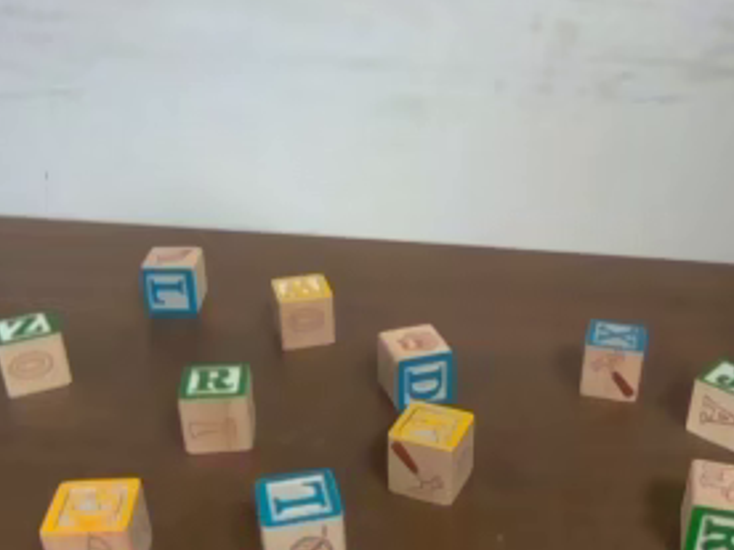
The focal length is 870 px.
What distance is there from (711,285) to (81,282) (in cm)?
41.2

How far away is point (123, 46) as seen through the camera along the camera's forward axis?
0.614 metres

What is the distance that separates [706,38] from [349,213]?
26.7 centimetres

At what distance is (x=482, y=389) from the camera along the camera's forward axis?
45.0cm

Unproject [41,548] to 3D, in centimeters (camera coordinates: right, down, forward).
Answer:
(-12.9, 11.0, 35.7)

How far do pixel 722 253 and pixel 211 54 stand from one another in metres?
0.374

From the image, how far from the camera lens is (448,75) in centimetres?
57.7

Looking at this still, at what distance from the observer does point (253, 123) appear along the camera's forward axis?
0.618 metres

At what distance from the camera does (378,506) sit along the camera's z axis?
36.9 cm

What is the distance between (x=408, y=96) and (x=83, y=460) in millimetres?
314

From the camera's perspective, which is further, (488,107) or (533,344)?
(488,107)

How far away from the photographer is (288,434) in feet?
1.384

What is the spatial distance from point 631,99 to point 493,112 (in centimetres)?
9.1

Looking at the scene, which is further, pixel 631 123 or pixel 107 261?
pixel 107 261

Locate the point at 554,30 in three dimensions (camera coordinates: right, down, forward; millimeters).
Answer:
(121, -155, 552)

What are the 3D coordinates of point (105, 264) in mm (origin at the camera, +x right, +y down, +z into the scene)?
(-171, -6, 607)

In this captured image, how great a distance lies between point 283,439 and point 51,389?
0.432 feet

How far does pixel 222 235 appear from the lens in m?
0.647

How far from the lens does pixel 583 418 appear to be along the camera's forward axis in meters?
0.422

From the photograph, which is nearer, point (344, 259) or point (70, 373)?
point (70, 373)

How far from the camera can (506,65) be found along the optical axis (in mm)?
567

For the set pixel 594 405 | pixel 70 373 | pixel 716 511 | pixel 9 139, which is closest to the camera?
pixel 716 511

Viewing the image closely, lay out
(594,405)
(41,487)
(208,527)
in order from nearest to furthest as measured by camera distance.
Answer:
1. (208,527)
2. (41,487)
3. (594,405)
